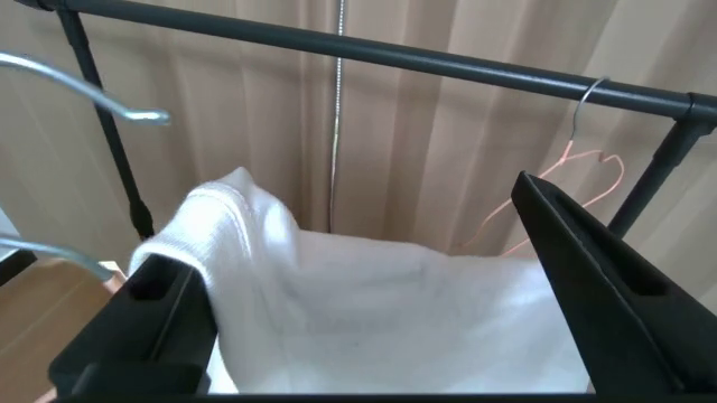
the point at 328,78 camera range (mm)	653
depth to the point at 571,183 (mm)	657
deeper object, the point at 509,123 vs the point at 80,310	point at 80,310
depth at the point at 365,133 (mm)	706
sensor-to-point at 184,129 distance (mm)	783
the point at 448,105 depth value (mm)	633
3D dist the point at 509,123 to the point at 365,133 (mm)	260
